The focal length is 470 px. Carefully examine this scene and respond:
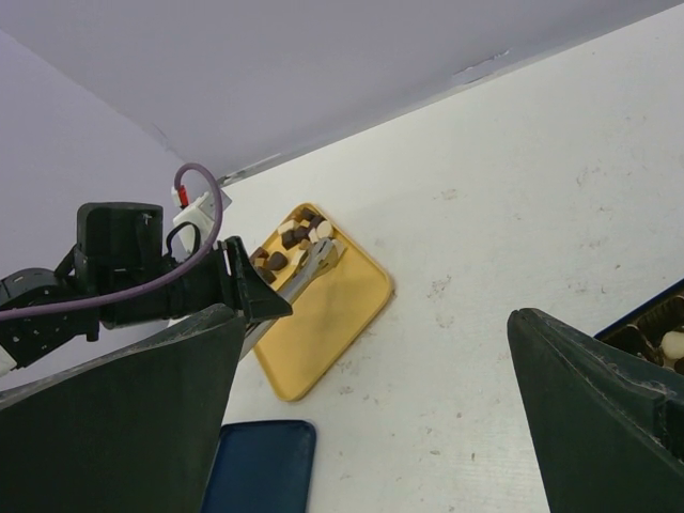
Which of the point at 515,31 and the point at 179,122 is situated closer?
the point at 515,31

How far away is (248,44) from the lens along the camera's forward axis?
787mm

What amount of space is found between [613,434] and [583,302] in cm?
41.4

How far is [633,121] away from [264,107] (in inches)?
25.31

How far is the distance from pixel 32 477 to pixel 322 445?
0.533 meters

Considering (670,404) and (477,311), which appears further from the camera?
(477,311)

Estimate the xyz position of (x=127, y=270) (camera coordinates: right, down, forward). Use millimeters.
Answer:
(-198, 13, 449)

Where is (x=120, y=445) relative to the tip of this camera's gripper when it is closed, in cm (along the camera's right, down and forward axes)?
(-4.9, 1.5, -6.4)

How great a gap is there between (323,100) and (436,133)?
25.4 cm

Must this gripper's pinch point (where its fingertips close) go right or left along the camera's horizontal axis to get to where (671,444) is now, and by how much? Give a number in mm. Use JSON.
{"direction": "right", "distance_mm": 38}

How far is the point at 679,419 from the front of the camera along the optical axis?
2.46 inches

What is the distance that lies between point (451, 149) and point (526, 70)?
16.2 cm

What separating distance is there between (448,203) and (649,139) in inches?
9.81

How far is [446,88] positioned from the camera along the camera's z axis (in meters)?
0.773

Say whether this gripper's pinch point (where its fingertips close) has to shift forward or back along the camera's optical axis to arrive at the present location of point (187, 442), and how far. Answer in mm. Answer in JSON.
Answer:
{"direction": "back", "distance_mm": 36}

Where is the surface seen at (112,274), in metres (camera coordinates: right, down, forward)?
(-0.208, 0.016, 0.442)

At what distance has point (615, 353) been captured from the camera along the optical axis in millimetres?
96

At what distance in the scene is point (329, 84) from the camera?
2.738ft

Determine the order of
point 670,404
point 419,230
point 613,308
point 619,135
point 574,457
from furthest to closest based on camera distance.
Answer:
point 419,230 → point 619,135 → point 613,308 → point 574,457 → point 670,404

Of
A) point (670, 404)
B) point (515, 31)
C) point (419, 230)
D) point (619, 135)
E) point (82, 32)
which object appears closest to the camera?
point (670, 404)

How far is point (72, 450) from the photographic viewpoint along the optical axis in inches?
2.86

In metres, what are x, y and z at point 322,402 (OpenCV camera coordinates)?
(-0.024, 0.185, 0.594)

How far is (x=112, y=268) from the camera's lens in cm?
44.1

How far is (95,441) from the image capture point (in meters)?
0.078

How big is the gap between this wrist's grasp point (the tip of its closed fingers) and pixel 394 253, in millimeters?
500

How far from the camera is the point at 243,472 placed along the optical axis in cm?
61.3

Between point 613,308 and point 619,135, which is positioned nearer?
point 613,308
